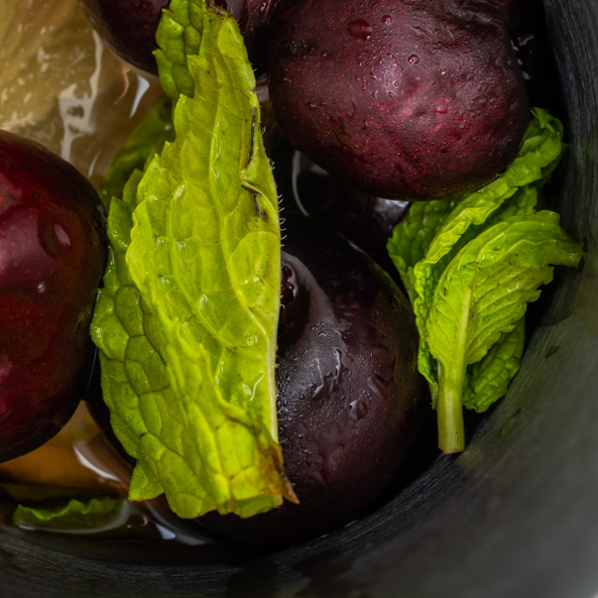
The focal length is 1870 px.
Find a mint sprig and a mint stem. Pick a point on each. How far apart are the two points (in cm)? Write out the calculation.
Mint sprig: at (197, 282), depth ≈ 13.5 cm
Mint stem: at (453, 389), depth ≈ 14.1 cm
Gap across the image ≈ 2.1 cm
Depth gap = 14.1 - 13.5 = 0.6 cm
Distance = √(gap across the image² + depth gap²) = √(2.1² + 0.6²) = 2.2 cm
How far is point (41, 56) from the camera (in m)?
0.16
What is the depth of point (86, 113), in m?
0.16
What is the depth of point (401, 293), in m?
0.15
